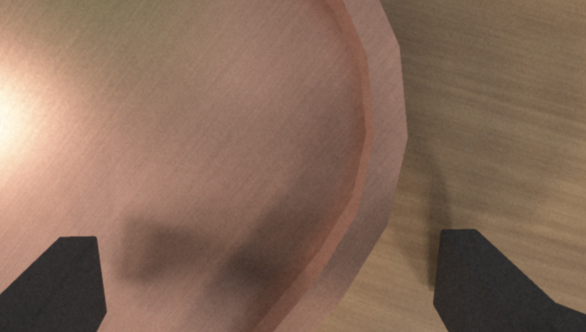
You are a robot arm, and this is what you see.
From the viewpoint of this photo, the spot at pixel 140,169 is 4.7 inches away.
The z-distance from the camera to the spot at pixel 41,186 is 4.8 inches.
The photo places the spot at pixel 249,288 at a depth of 4.7 inches.
Measured in 3D, the distance from the spot at pixel 80,232 to the spot at pixel 240,260 is 1.6 inches.
The distance from the camera to the spot at pixel 527,70 is 4.4 inches.
The distance of the spot at pixel 237,108 from the spot at pixel 527,70 is about 2.7 inches.
A string stretched from the spot at pixel 249,288 to the spot at pixel 140,169 would measure 1.6 inches.
The camera is separated from the spot at pixel 237,108 by 4.6 inches.
